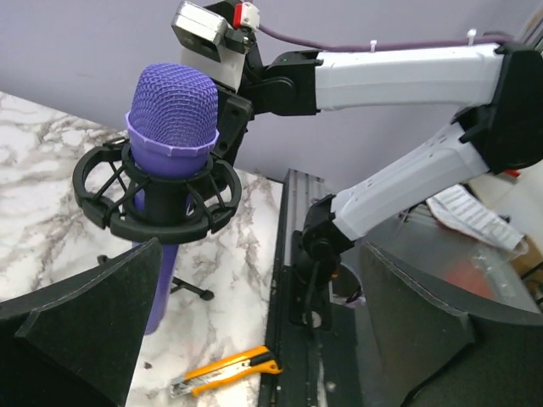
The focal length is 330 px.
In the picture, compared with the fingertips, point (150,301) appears lower.
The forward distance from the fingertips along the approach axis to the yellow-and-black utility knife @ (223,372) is 2.4 cm.
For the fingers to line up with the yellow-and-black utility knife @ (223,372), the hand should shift 5.6 cm left.
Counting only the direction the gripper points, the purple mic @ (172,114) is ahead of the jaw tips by 6.1 cm.
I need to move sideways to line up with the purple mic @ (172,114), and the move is 4.4 cm left.
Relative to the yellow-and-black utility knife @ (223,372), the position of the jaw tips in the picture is higher.
